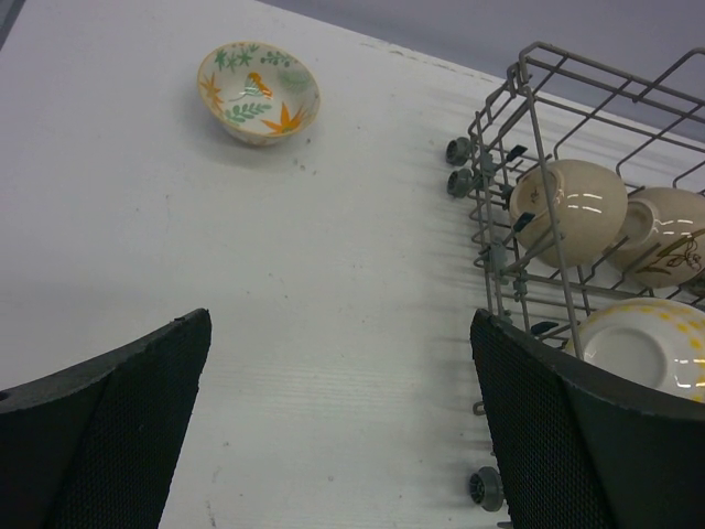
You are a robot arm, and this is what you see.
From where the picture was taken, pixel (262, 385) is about 0.374 metres away.
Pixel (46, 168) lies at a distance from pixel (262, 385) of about 0.278 metres.
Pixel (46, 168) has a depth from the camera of 0.385 metres.
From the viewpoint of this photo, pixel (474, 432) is 0.417 metres away.
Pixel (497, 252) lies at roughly 0.449 metres from the camera.
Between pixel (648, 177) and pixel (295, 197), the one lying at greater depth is pixel (648, 177).
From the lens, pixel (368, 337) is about 0.421 metres away.
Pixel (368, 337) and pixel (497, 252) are 0.162 metres apart.
